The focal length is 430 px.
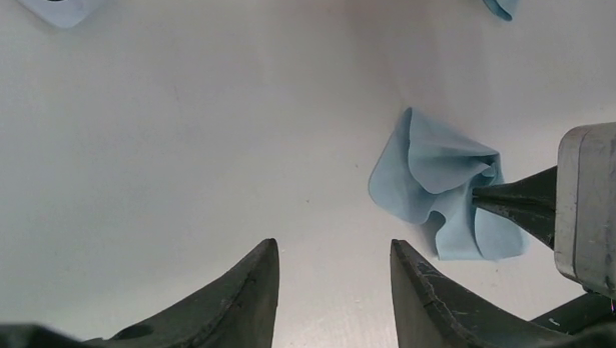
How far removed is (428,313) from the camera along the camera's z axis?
82 millimetres

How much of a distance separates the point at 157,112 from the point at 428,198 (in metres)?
0.17

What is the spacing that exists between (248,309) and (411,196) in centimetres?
19.2

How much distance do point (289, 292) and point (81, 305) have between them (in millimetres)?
100

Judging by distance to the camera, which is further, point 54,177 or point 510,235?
point 510,235

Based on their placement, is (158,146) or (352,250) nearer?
(158,146)

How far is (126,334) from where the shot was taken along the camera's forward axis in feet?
0.24

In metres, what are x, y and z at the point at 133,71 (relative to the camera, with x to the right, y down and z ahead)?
(-0.085, -0.050, 0.223)

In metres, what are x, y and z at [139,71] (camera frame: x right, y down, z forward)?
(-0.083, -0.050, 0.224)

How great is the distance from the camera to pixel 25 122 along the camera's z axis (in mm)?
204

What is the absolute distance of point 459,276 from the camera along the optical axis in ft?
0.90

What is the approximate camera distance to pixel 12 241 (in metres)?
0.20

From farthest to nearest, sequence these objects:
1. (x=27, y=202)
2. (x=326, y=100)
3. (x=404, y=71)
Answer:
(x=404, y=71) > (x=326, y=100) > (x=27, y=202)

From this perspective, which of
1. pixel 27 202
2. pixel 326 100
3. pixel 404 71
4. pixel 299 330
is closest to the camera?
pixel 27 202

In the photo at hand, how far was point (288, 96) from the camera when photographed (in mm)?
249

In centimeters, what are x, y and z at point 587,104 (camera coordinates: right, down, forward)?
(22.9, -5.7, 33.9)

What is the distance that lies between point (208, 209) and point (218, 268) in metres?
0.03

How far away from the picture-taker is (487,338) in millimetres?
64

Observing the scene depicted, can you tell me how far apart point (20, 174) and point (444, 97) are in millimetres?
241

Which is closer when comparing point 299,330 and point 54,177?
point 54,177

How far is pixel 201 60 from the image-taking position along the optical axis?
23.5 centimetres

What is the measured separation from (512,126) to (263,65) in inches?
7.27

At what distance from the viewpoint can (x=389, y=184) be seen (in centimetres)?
26.5
